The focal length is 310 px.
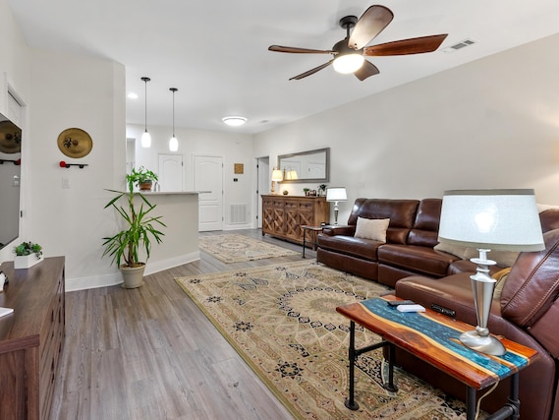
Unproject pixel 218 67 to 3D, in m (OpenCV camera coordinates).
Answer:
(-0.76, -1.78, 3.79)

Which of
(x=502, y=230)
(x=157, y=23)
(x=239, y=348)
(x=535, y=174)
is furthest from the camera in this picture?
(x=535, y=174)

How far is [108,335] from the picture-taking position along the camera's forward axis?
2.38 metres

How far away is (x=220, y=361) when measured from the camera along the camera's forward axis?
2091 mm

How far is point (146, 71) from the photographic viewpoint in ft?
12.7

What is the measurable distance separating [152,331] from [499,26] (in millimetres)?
4138

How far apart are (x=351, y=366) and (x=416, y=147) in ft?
12.0

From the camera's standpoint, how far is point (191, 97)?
5049 millimetres

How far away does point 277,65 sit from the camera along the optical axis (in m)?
3.77

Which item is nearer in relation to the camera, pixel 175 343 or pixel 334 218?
pixel 175 343

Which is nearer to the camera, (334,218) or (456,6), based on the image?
(456,6)

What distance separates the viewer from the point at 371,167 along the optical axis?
16.8ft

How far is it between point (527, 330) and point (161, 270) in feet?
12.9

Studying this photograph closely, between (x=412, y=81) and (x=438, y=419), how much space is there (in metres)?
4.18

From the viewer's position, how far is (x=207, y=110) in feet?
19.3

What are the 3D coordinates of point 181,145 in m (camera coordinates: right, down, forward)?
(-2.47, -1.62, 7.58)

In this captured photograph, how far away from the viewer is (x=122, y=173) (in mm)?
3679

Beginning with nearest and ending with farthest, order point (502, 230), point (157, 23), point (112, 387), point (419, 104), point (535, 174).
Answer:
point (502, 230), point (112, 387), point (157, 23), point (535, 174), point (419, 104)

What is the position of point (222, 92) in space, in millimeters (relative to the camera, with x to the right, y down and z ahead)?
(-906, -1845, 4809)

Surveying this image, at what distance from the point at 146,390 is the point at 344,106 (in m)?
5.19

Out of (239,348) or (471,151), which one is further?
(471,151)

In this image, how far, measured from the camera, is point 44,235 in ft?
10.8

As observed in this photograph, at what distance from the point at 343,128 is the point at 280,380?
4664mm
